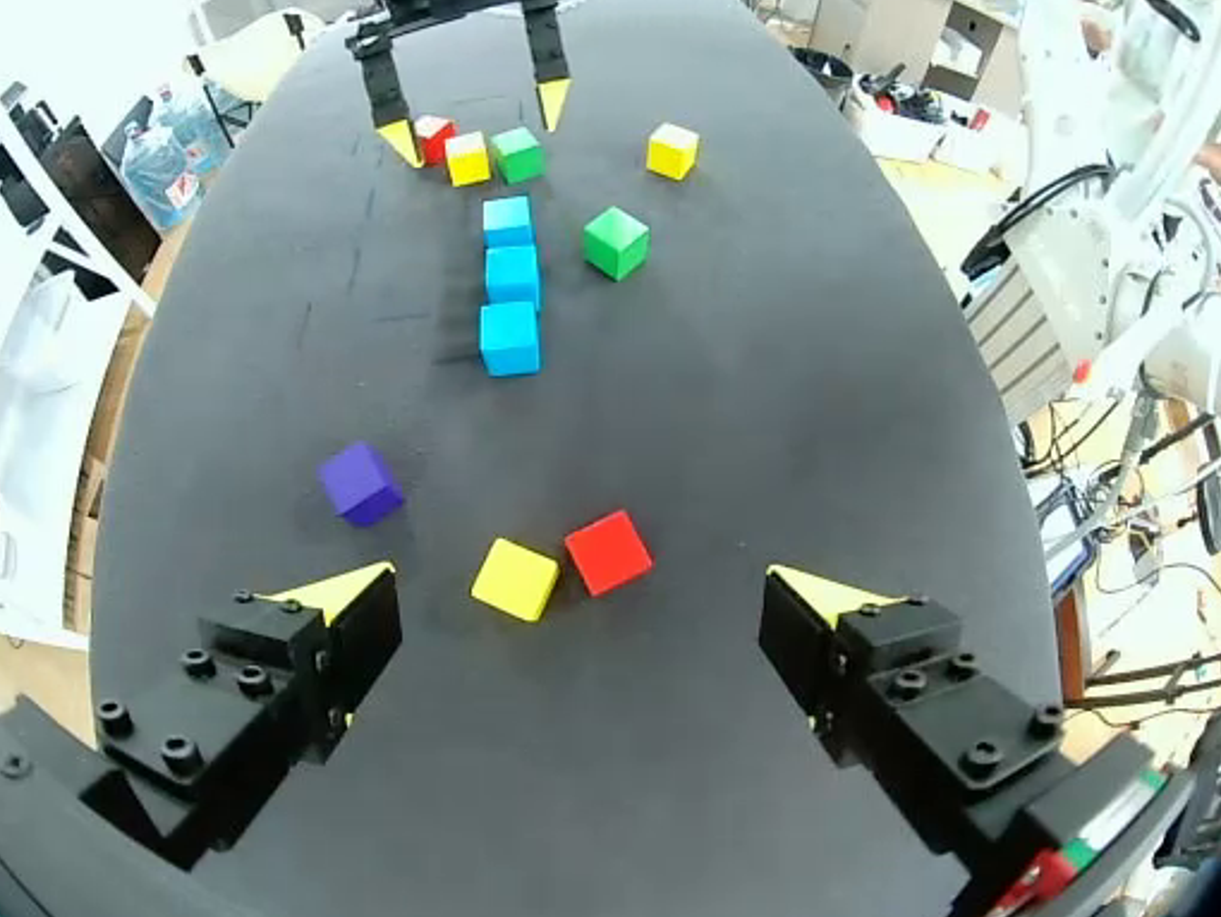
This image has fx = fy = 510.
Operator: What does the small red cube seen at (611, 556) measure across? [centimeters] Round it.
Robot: 3 centimeters, roughly.
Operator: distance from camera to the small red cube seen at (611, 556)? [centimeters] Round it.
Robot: The camera is 22 centimeters from the small red cube seen at (611, 556).
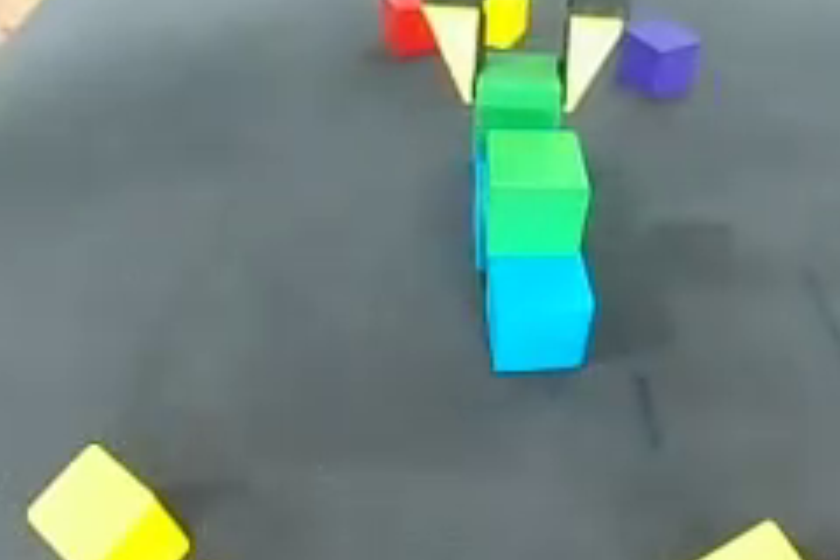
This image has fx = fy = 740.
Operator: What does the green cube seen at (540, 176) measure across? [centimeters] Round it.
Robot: 3 centimeters, roughly.
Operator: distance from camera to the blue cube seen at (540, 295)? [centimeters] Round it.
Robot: The camera is 23 centimeters from the blue cube seen at (540, 295).
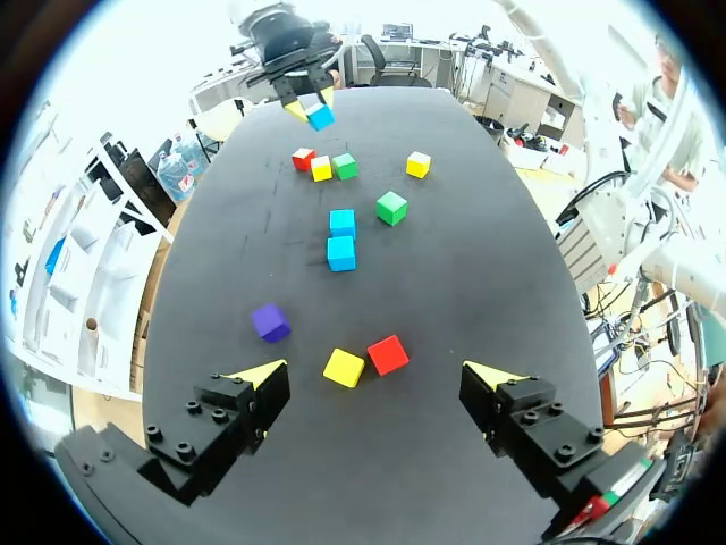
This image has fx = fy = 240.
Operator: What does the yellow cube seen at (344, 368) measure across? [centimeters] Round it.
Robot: 3 centimeters, roughly.
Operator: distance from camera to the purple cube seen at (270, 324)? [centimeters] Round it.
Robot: The camera is 23 centimeters from the purple cube seen at (270, 324).
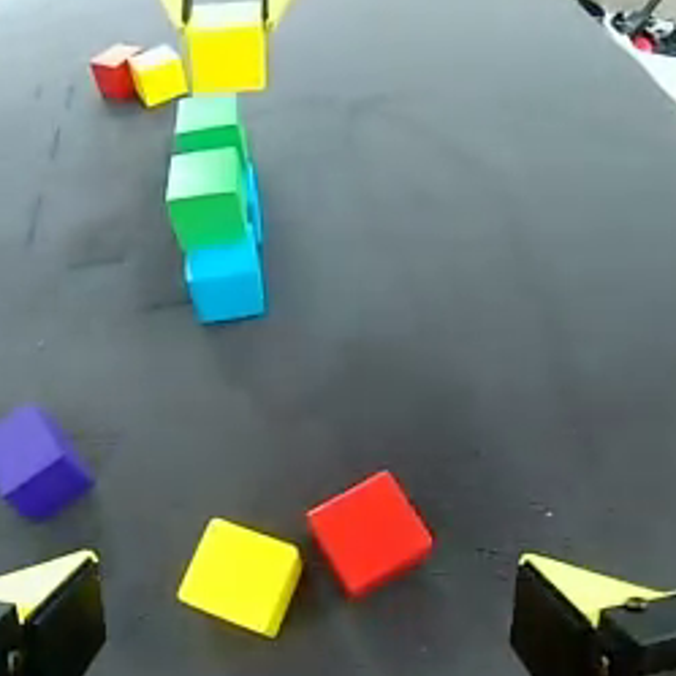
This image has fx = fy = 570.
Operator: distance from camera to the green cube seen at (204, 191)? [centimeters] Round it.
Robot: The camera is 22 centimeters from the green cube seen at (204, 191).
